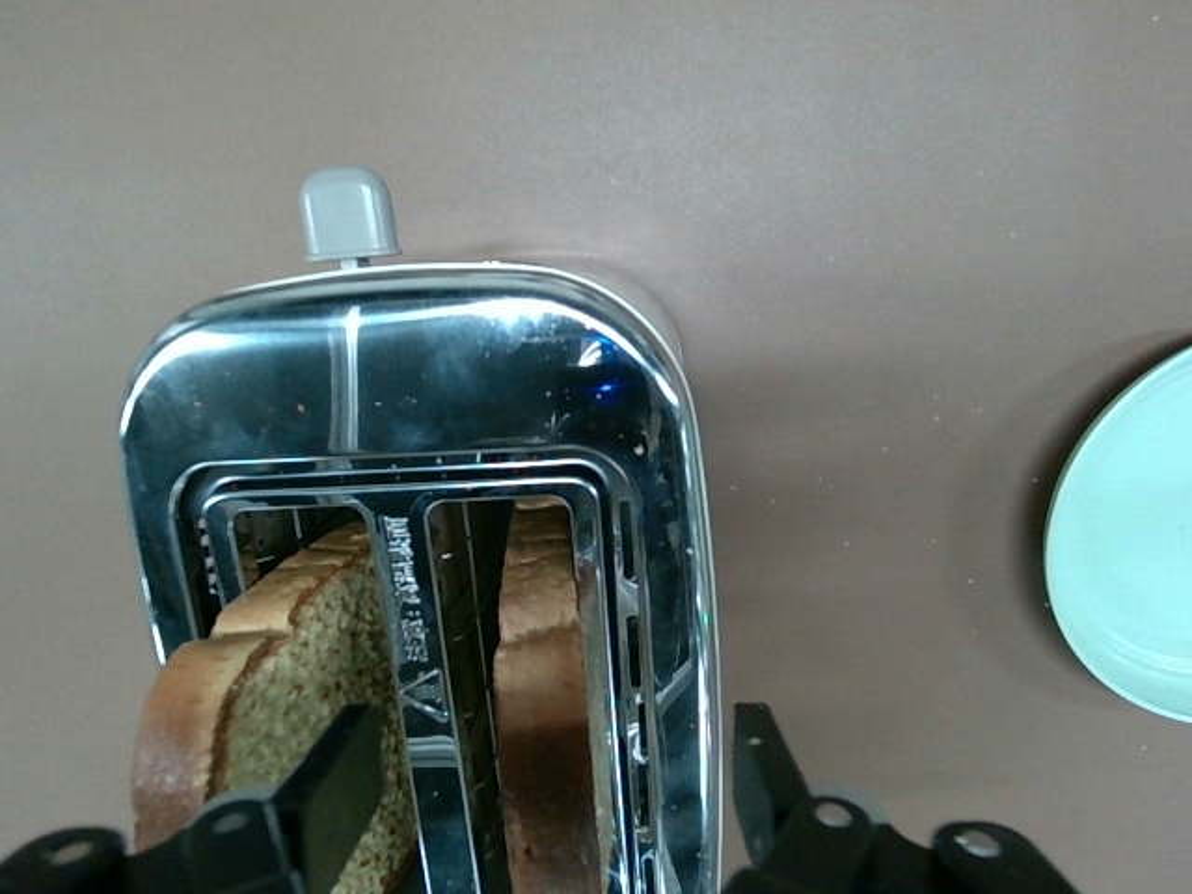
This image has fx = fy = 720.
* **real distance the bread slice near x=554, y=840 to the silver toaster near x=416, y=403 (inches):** 4.1
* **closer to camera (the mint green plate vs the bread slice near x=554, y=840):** bread slice
